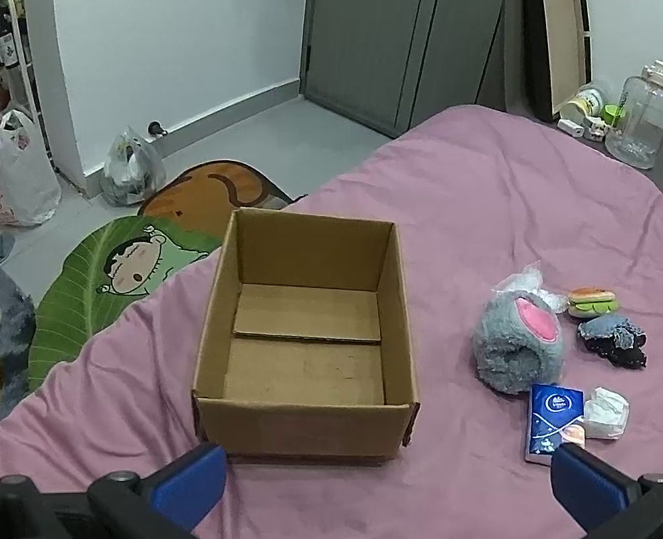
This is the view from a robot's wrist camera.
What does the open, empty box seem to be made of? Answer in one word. Cardboard
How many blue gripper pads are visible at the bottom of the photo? Two blue pads
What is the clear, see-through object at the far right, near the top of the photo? A glass jar
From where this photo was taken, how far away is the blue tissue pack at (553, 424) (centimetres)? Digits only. 37
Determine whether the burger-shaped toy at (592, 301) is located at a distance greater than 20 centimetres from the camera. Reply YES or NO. YES.
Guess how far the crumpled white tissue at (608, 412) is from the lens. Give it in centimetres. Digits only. 37
